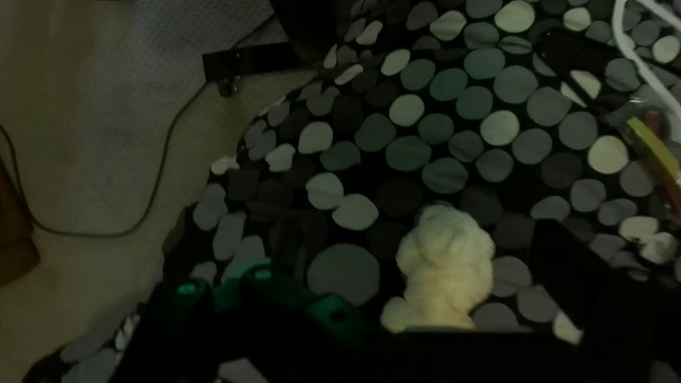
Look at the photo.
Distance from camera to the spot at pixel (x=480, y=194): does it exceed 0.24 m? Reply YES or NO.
YES
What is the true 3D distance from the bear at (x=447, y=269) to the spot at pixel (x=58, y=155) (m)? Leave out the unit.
1.308
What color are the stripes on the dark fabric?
The dark fabric has round dots in greys and whites, not stripes.
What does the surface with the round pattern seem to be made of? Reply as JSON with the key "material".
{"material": "fabric"}
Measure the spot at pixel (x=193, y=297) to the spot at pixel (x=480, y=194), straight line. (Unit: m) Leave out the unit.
0.438
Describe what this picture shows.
In a dim room, a small pale stuffed toy sits on black fabric covered in grey and white dots, with dark gripper parts in the foreground and a cable on the floor to the left.
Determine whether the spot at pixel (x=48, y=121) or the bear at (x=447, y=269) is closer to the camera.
bear at (x=447, y=269)
